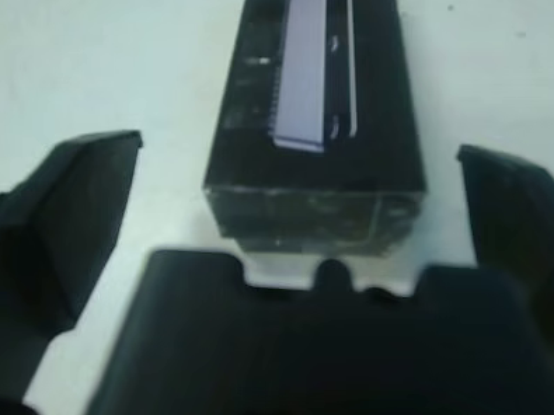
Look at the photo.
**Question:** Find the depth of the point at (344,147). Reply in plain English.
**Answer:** From the lens, the point at (344,147) is about 11 cm away.

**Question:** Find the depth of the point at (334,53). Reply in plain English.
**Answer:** From the lens, the point at (334,53) is about 13 cm away.

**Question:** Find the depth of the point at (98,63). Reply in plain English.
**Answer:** From the lens, the point at (98,63) is about 18 cm away.

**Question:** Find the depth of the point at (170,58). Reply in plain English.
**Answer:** From the lens, the point at (170,58) is about 18 cm away.

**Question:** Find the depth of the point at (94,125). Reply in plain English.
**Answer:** From the lens, the point at (94,125) is about 17 cm away.

